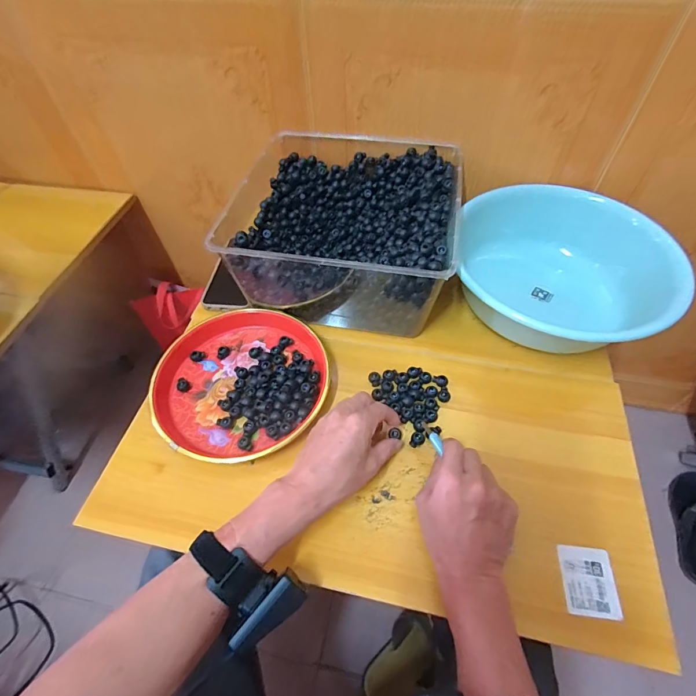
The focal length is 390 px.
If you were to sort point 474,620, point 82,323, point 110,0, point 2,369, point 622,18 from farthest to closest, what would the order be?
point 82,323
point 2,369
point 110,0
point 622,18
point 474,620

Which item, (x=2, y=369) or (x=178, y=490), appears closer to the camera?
(x=178, y=490)

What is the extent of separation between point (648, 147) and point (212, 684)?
84.3 cm

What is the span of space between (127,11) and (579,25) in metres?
0.560

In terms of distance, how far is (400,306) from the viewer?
49.5 centimetres

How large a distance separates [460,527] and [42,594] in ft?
2.815

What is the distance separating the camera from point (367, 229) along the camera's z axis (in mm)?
590

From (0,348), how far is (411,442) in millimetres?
589

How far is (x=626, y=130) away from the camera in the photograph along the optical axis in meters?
0.504

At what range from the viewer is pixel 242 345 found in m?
0.539

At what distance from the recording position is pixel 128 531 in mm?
417

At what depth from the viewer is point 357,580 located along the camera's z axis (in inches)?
14.92

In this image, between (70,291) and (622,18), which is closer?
(622,18)

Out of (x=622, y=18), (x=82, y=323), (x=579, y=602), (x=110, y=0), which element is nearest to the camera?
(x=579, y=602)

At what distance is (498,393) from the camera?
19.42 inches

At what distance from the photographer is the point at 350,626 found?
708 millimetres

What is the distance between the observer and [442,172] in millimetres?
547

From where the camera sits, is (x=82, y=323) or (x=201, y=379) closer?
(x=201, y=379)

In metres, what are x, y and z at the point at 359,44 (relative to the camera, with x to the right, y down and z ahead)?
(0.014, -0.382, 0.488)

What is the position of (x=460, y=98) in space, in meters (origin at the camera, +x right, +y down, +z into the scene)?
(0.149, -0.330, 0.513)

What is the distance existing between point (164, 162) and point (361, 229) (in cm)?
39.4

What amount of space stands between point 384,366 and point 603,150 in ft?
1.386

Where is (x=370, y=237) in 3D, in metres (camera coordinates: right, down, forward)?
(0.033, -0.164, 0.579)
